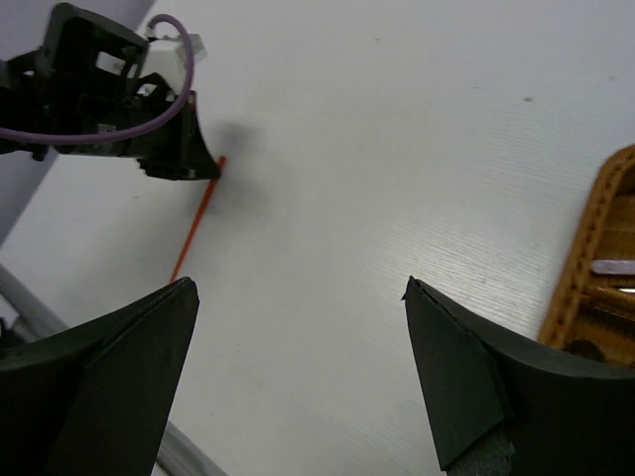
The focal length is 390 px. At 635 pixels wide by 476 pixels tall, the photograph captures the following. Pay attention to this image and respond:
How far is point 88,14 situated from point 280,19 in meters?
0.347

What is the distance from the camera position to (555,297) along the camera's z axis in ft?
0.916

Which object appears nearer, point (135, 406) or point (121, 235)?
point (135, 406)

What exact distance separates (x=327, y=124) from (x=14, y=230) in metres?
0.595

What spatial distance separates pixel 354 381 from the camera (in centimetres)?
37.0

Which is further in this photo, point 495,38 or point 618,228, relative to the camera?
point 495,38

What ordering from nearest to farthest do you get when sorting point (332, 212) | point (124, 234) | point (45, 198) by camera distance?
point (332, 212) < point (124, 234) < point (45, 198)

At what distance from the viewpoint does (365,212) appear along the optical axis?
0.425m

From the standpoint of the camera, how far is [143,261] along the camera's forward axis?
530 mm

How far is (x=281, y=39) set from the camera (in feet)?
1.864

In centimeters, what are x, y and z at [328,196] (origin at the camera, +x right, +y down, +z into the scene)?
(1.3, -5.4, 44.9)

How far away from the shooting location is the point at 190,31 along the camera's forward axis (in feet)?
2.187

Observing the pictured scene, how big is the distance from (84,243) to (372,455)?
0.512m

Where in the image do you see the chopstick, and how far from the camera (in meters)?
(204,203), 0.520 meters

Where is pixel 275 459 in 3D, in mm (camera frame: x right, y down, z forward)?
(-41, 210, 375)

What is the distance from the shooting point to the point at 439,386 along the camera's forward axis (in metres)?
0.111

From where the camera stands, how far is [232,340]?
43.7 centimetres
